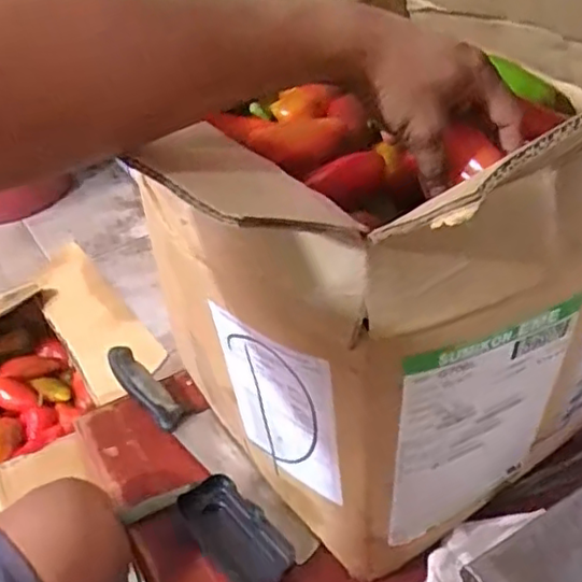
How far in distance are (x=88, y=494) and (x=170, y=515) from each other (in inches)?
3.25

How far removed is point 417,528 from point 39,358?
2.357ft

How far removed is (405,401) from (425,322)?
2.49 inches

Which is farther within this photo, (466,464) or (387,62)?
(466,464)

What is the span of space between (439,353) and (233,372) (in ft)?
0.53

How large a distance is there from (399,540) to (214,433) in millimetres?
218

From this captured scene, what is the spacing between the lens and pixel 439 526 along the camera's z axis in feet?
1.71

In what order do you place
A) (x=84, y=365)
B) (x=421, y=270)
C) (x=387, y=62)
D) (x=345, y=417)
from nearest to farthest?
(x=421, y=270), (x=387, y=62), (x=345, y=417), (x=84, y=365)

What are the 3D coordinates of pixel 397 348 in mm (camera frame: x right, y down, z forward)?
(60, 32, 380)

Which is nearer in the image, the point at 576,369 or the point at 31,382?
the point at 576,369

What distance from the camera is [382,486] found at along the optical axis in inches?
18.21

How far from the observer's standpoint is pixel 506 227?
1.197 feet

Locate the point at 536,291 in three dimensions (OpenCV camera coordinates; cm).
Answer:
(14.4, 0.0, 39.2)

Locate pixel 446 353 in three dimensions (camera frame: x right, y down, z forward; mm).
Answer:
(92, 37, 395)

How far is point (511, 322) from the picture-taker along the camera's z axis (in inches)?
15.82

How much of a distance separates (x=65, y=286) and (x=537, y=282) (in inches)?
30.12

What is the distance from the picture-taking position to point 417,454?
0.45 meters

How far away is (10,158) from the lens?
0.909 ft

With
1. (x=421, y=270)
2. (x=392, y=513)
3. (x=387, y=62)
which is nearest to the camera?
(x=421, y=270)

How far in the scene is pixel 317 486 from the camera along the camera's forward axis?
0.51 m

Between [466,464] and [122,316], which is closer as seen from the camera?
[466,464]

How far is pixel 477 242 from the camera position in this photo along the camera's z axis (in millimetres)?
362

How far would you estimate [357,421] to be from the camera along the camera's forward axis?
435 millimetres
